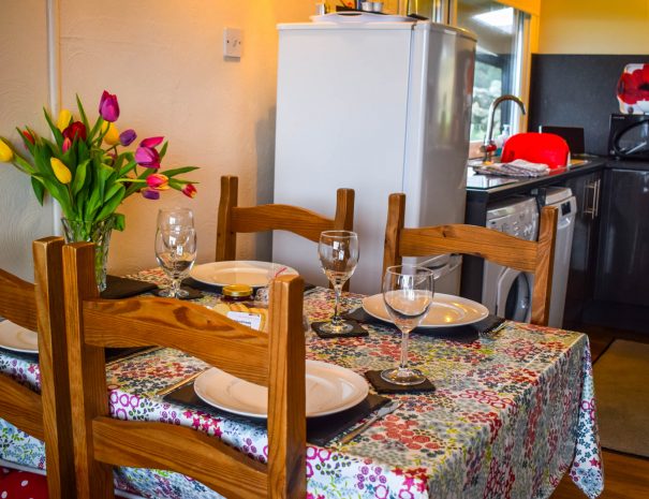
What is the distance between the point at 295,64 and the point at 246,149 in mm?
313

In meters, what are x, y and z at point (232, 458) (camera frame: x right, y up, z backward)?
(-0.11, -0.25, -0.98)

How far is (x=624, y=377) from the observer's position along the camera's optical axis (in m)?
3.54

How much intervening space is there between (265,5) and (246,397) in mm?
1715

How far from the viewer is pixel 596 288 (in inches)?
174

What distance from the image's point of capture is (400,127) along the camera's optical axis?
2408 millimetres

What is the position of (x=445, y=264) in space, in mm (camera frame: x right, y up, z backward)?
(393, -49, -2639)

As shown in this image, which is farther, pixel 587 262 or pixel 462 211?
pixel 587 262

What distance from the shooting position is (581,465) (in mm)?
1617

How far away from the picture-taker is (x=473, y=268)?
280 cm

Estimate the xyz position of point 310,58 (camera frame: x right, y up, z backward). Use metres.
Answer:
(-0.04, 0.59, -2.50)

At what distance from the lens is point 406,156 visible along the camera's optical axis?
2.41 meters

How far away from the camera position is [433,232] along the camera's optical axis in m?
1.95

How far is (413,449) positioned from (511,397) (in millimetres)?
268

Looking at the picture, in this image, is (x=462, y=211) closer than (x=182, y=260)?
No

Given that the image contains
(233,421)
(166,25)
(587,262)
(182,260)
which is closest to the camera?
(233,421)

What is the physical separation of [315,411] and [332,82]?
154 cm

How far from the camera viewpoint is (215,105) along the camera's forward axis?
2445 mm

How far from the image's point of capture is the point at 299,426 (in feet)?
3.08

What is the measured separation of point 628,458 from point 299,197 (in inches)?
55.6

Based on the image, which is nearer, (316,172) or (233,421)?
(233,421)

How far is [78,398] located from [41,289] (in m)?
0.16

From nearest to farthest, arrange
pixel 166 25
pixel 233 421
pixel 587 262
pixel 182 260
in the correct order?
pixel 233 421 < pixel 182 260 < pixel 166 25 < pixel 587 262
